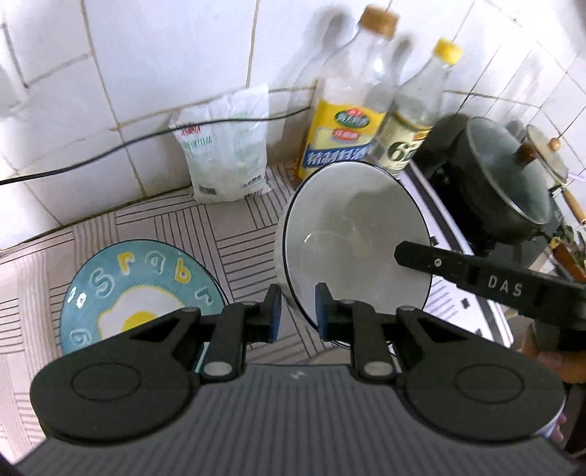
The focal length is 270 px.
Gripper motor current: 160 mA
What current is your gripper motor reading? 160 mA
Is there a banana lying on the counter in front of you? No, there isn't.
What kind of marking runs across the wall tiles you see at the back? Thin grey, marble-like veins
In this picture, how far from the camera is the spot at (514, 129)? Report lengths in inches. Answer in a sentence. It's roughly 24.4 inches from the lens.
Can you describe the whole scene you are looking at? I'm looking down at a kitchen counter with a white tiled wall behind it. My gripper is at a round white bowl, with a blue patterned plate to the left and two bottles and a white plastic packet near the wall. On the right there are pots with glass lids and a hand holding a black device.
